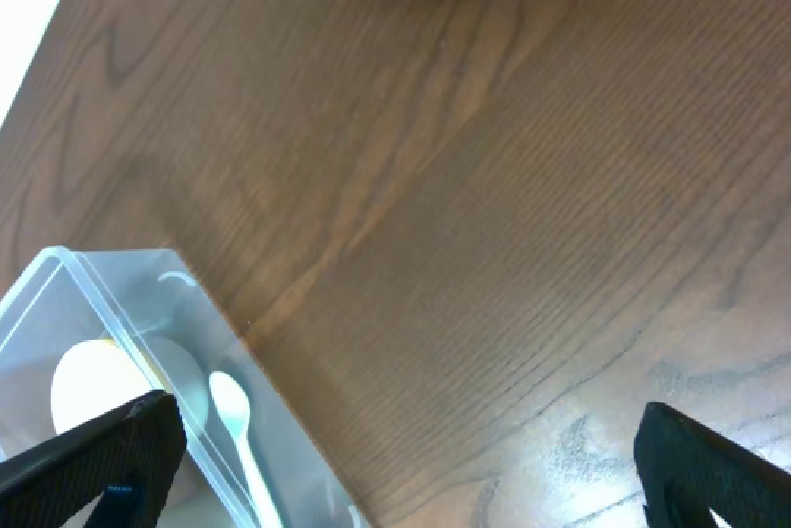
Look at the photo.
Relative to the fingertips, the closer of the container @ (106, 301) and the spoon is the container.
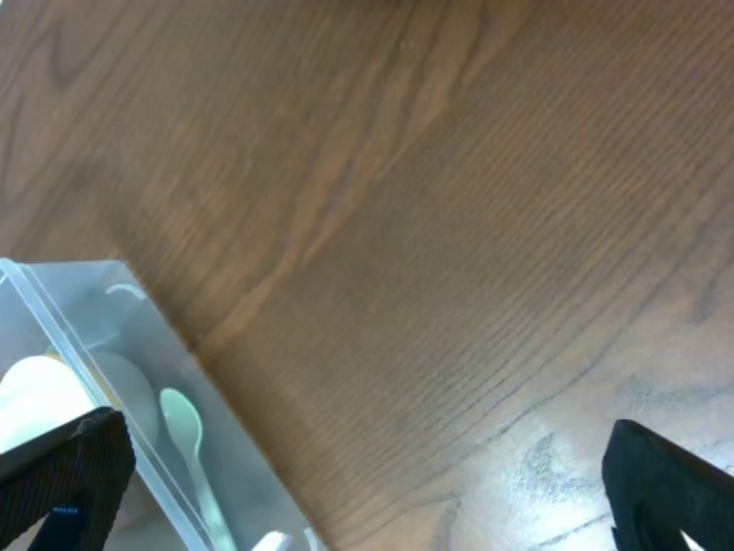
Relative to the fingertips, the closer of the spoon and the container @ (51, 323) is the container.
